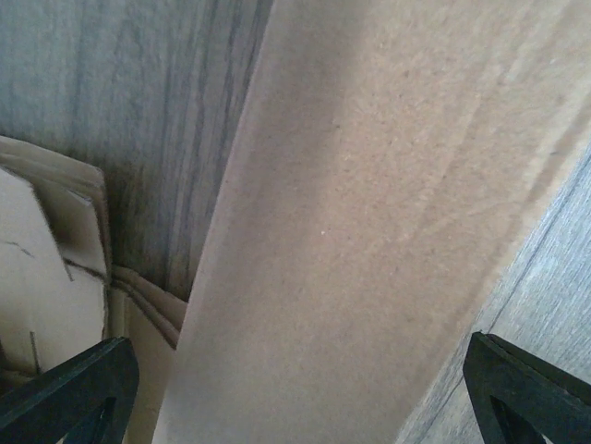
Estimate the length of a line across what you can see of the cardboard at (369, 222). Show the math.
Actual size ≈ 5.1 cm
Edge pixels: (223, 181), (508, 261)
Size in pixels = sqrt((508 - 223)^2 + (261 - 181)^2) = 296 px
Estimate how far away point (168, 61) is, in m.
0.161
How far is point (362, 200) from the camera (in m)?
0.061
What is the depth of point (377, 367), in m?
0.070
